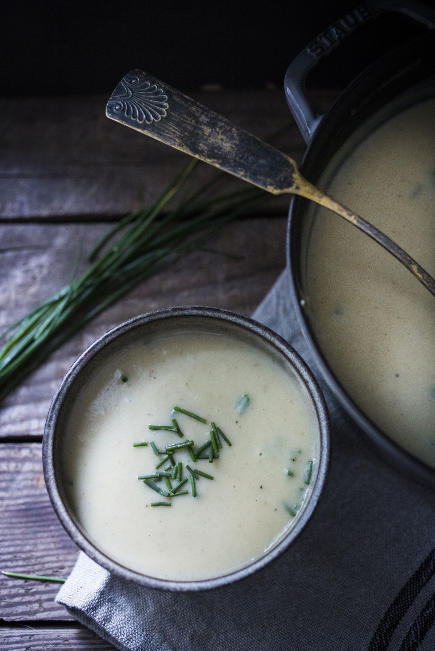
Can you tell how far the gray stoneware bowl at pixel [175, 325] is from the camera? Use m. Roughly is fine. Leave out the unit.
0.46
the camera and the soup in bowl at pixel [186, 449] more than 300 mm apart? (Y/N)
Y
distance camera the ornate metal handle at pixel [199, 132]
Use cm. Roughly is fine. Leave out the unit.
45
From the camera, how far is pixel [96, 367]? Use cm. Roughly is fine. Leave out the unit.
45
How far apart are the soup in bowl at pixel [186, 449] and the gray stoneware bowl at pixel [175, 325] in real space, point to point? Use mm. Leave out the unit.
61
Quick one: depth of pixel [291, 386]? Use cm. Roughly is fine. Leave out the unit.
45
